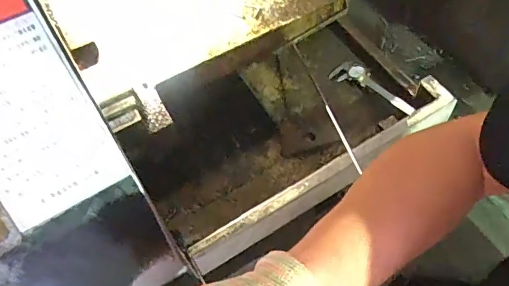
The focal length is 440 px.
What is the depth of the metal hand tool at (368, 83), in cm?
97.8
